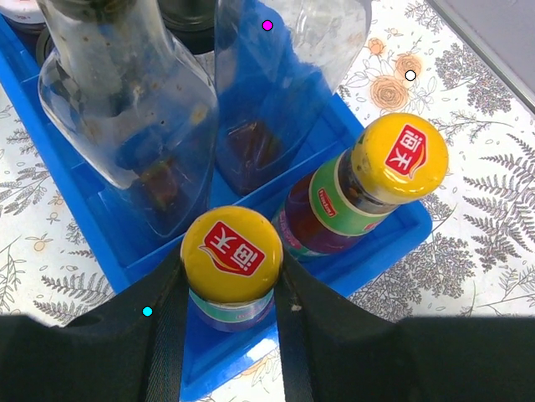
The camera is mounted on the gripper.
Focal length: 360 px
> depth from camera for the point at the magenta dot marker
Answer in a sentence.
The depth of the point at the magenta dot marker is 138mm.
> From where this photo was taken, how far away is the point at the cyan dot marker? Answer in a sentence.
The point at the cyan dot marker appears at a camera distance of 78mm.
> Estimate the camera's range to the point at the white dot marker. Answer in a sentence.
The estimated depth of the point at the white dot marker from the camera is 381mm.
